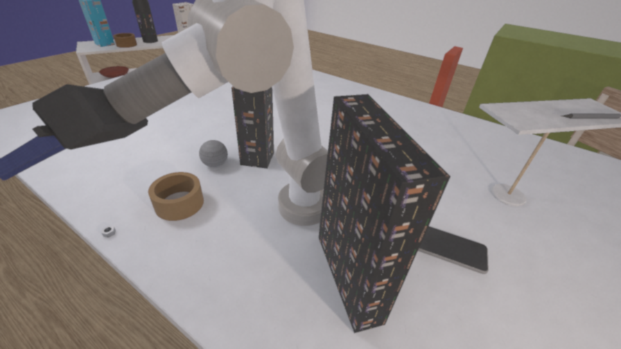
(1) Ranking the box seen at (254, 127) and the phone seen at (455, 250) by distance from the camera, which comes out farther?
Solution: the box
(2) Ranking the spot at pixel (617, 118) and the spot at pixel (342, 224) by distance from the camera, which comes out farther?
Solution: the spot at pixel (617, 118)
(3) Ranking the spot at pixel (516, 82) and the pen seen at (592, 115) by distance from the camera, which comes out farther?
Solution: the spot at pixel (516, 82)
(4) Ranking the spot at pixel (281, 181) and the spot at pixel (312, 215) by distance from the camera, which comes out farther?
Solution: the spot at pixel (281, 181)
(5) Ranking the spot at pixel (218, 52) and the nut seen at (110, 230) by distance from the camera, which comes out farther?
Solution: the nut seen at (110, 230)
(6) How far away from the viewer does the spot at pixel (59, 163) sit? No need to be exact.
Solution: 72cm
